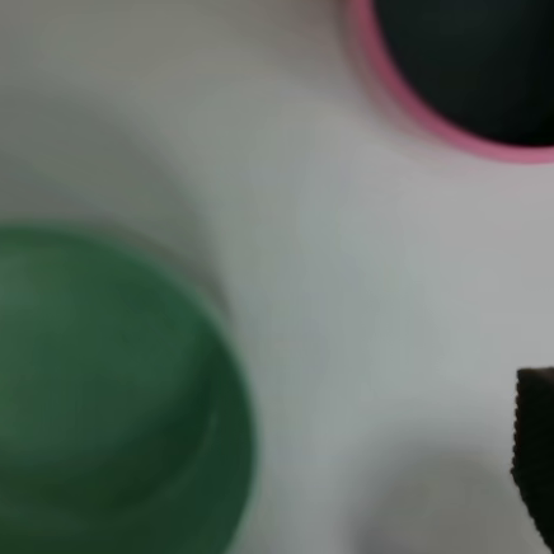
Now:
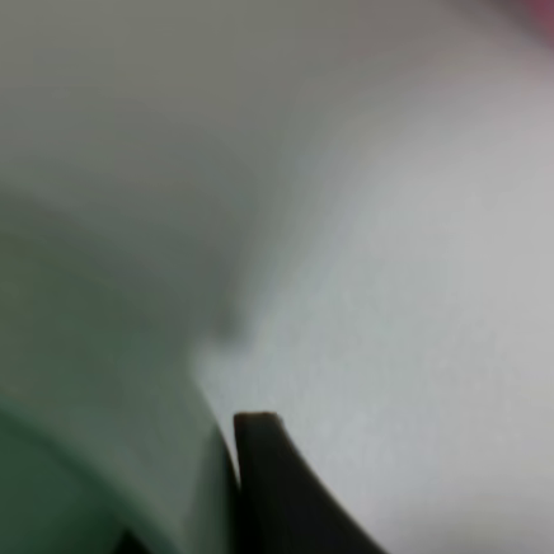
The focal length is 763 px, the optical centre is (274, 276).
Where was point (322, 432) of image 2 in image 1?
[332, 404]
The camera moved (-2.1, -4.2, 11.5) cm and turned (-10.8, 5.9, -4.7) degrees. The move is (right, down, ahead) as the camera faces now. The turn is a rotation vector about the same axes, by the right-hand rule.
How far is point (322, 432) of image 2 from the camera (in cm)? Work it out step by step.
Same point in image 1: (332, 404)
Lens distortion: small
Corrected for the turn = (332, 404) rotated by (10.8, -5.9, 4.7) degrees = (248, 260)
Disparity in y = 260 − 432 = -172 px
Pixels from centre = 260 − 276 = -16 px
Depth = (focal length × move down − pixels from centre × move ahead) ÷ disparity = (763 × (-4.2) − (-16) × 11.5) ÷ (-172) = (-3204.6 − (-184)) ÷ (-172) = -3020.6 ÷ (-172) = 17.6 cm
